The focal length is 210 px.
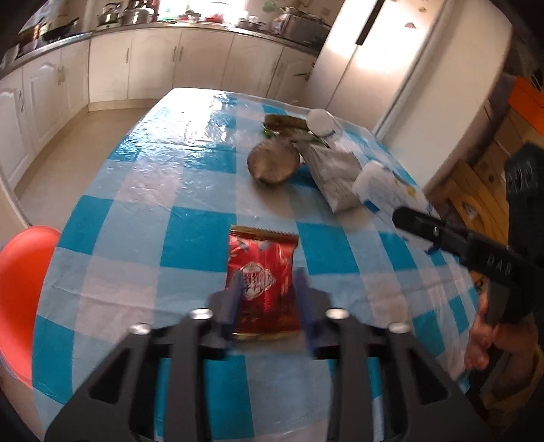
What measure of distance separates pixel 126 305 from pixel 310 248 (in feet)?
0.48

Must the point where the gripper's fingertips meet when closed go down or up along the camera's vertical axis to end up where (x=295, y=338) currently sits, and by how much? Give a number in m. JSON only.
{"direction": "down", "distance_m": 0.040}

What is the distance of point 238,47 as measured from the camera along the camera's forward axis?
1174 mm

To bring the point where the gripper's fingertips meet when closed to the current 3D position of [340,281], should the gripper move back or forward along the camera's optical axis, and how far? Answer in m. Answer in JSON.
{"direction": "forward", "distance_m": 0.031}

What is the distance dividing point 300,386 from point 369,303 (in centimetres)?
9.2

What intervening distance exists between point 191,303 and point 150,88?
6.097ft

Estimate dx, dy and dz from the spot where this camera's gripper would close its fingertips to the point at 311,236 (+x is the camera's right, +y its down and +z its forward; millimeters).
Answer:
(39, -22, 55)

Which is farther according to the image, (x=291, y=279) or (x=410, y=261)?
(x=410, y=261)

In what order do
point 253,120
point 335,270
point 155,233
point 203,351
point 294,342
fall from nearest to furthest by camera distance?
point 203,351 → point 294,342 → point 155,233 → point 335,270 → point 253,120

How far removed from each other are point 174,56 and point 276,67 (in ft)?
2.72

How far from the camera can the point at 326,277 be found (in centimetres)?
15.9

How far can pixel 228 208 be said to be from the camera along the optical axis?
177mm

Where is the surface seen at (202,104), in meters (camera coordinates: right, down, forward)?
(-0.120, -0.211, 0.319)

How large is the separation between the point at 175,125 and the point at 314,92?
3.930 ft

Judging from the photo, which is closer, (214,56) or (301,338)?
(301,338)

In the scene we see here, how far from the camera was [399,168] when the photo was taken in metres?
0.44

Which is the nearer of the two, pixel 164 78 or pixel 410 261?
pixel 410 261

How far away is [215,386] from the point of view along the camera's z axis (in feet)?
0.28

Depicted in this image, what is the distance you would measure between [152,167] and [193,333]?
0.17 m

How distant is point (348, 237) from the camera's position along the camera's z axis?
0.657ft

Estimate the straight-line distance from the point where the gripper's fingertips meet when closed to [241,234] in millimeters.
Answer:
34

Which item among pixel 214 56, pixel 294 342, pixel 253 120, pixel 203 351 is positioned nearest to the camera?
pixel 203 351

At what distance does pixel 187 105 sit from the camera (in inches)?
11.86

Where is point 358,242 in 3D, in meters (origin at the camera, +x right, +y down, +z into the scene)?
(0.091, 0.022, 0.200)

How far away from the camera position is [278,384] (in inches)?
3.78

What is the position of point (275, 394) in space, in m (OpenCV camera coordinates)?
(0.004, 0.101, 0.091)

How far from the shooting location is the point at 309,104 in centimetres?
119.9
